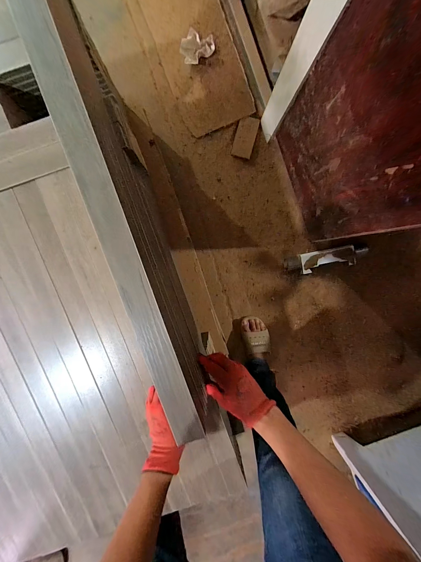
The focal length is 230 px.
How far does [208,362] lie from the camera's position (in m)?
0.466

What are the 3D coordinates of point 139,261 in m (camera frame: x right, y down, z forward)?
(-0.097, -0.026, 0.312)

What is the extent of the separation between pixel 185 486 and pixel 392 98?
85.6 centimetres

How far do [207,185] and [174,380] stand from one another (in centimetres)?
74.3

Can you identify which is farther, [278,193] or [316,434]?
[316,434]

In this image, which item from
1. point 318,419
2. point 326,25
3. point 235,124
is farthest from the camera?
point 318,419

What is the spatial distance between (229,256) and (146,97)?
64.4 cm

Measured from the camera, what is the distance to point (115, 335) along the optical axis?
482 mm

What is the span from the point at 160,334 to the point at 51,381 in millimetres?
346

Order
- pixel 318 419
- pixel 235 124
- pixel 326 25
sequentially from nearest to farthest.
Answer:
pixel 326 25 < pixel 235 124 < pixel 318 419

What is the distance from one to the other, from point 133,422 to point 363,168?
0.745 m

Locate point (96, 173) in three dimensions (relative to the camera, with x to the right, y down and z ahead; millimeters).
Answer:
(-148, -140, 296)

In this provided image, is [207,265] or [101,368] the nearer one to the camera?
[101,368]

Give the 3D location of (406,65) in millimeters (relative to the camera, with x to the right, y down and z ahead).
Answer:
(290, -319, 339)

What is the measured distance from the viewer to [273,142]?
84.8cm

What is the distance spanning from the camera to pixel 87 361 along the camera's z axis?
19.17 inches

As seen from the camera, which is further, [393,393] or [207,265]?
[393,393]

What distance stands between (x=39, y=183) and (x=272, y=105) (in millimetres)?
699

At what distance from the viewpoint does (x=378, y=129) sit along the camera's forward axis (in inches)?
16.59

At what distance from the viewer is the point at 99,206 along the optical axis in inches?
11.94

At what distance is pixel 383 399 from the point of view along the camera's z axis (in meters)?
1.008

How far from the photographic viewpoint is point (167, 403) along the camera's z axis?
0.341m

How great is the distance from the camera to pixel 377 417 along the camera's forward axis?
3.284 ft
